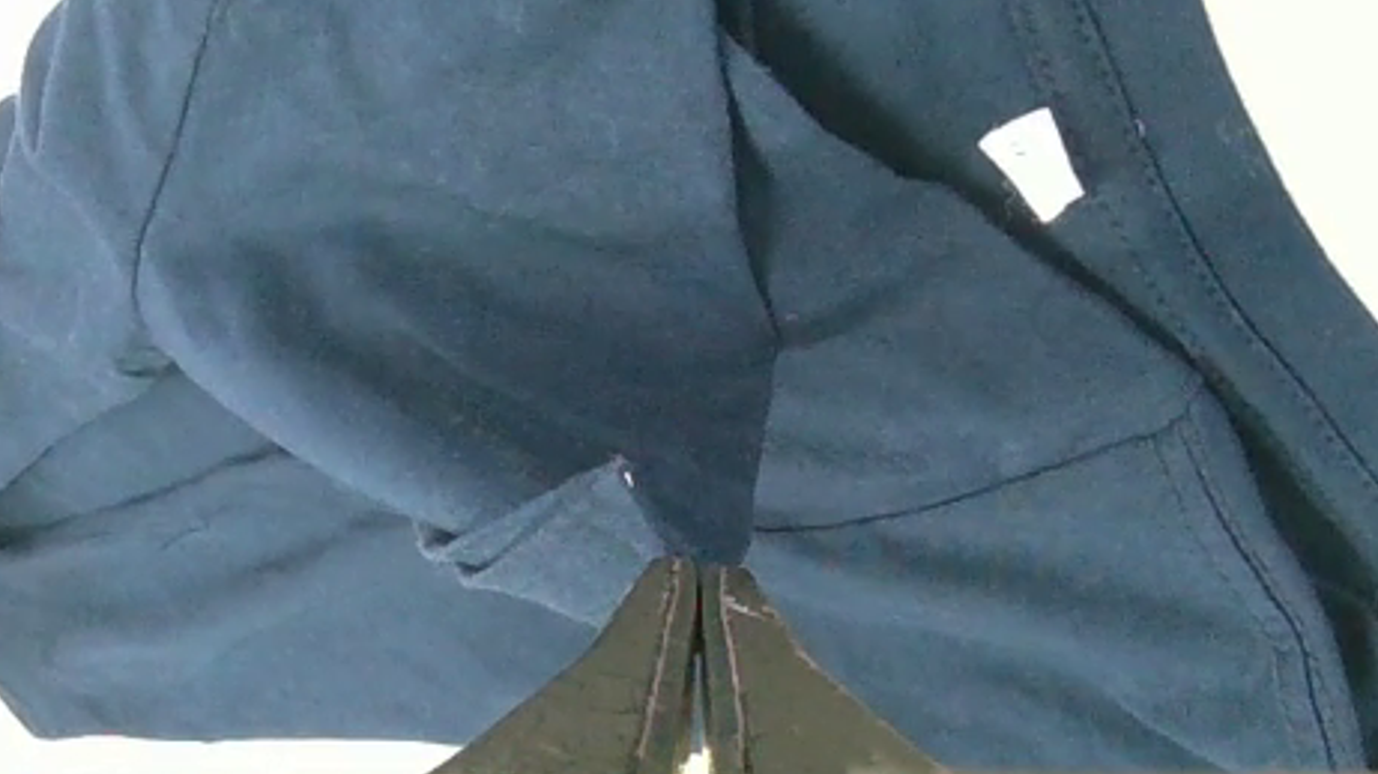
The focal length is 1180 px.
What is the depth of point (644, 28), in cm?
17.8
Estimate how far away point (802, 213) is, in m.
0.18
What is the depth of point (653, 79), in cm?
18.1
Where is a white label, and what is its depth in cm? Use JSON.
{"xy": [1029, 144], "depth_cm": 15.7}
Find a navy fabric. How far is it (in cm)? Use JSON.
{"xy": [482, 210], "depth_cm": 21.6}
